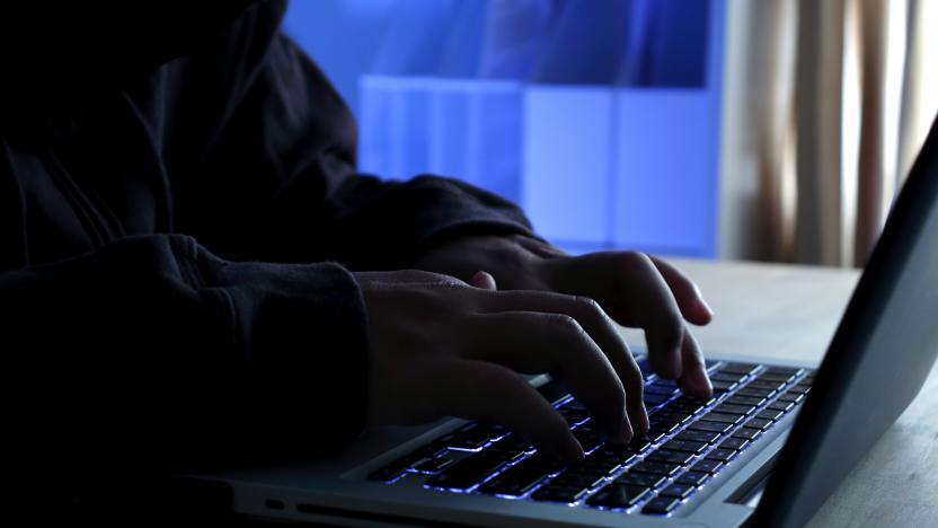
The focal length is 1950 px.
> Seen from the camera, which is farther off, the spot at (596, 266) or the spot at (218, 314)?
It would be the spot at (596, 266).
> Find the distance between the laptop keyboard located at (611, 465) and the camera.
74.4 cm or so.
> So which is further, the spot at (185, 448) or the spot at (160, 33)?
The spot at (160, 33) lies farther out.
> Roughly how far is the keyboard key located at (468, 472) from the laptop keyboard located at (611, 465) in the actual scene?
5.7 cm or so.
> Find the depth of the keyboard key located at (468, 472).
It's 72.6 cm away.
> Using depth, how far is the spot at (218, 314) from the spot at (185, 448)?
Roughly 5.2 cm in a straight line.
